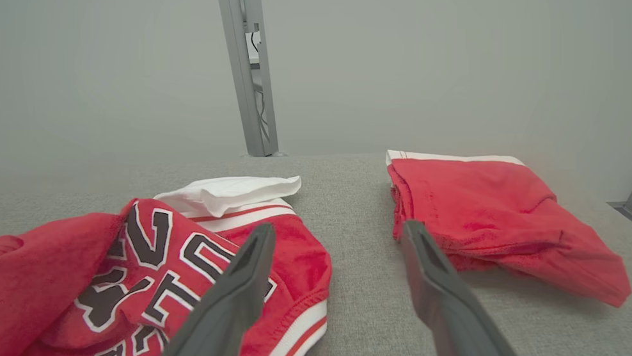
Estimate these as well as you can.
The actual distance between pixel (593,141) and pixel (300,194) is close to 0.77 m.
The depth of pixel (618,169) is 0.73 m.
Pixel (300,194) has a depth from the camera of 0.33 m.
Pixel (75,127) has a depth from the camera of 0.70 m.
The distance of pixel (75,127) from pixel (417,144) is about 0.75 m.
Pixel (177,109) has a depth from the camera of 0.68 m.
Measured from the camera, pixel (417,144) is 0.72 m away.
